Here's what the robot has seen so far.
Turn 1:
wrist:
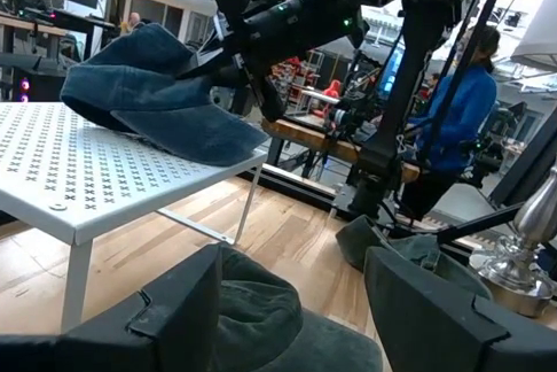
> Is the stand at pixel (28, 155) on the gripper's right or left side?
Left, judging by the image.
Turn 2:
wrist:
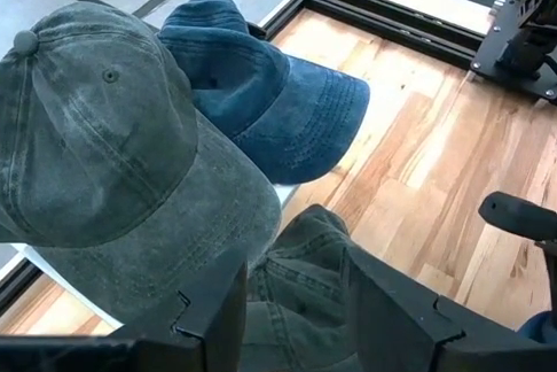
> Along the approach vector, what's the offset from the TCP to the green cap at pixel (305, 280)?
About 23.3 centimetres.
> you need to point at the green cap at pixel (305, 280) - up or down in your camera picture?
Camera frame says down.
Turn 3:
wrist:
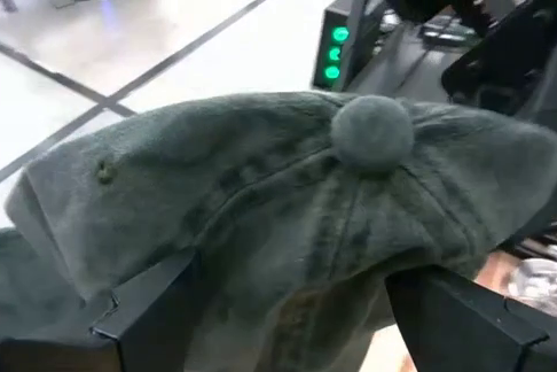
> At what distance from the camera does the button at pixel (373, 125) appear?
Depth: 8.8 centimetres.
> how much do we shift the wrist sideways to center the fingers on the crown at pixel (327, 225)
0.6 centimetres right, roughly.
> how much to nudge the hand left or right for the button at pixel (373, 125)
About 1.7 centimetres right.
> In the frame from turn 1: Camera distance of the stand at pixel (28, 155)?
Roughly 26.1 centimetres from the viewpoint.
